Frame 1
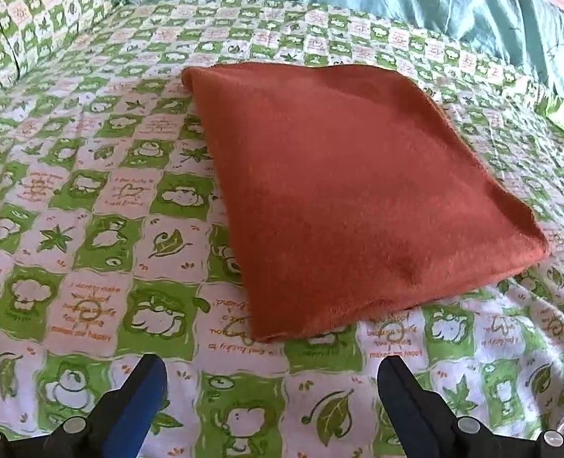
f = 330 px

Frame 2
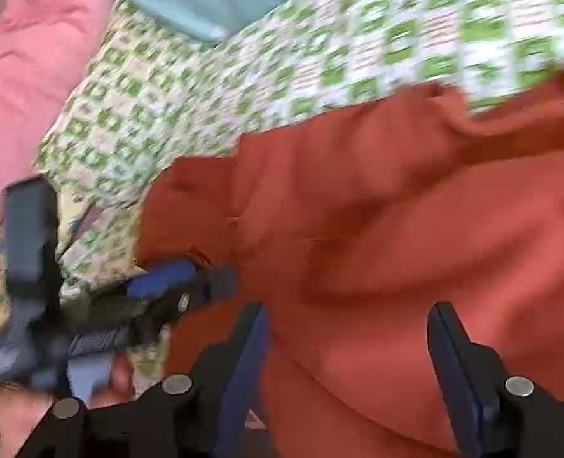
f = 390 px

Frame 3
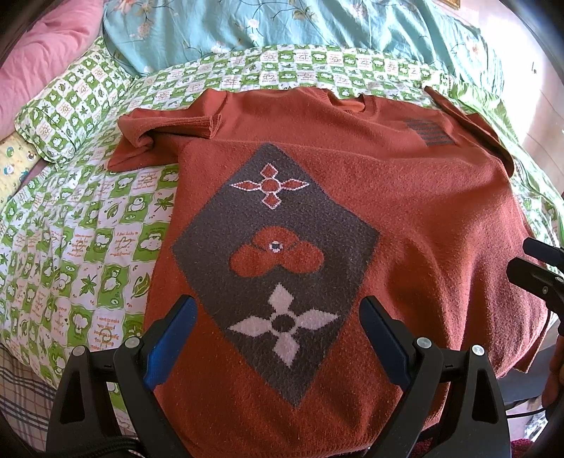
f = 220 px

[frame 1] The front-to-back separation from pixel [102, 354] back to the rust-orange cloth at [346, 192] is 71 mm.
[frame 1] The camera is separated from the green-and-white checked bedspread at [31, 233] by 180 mm.
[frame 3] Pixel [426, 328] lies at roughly 141 mm from the camera.
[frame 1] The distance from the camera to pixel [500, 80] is 613 mm.
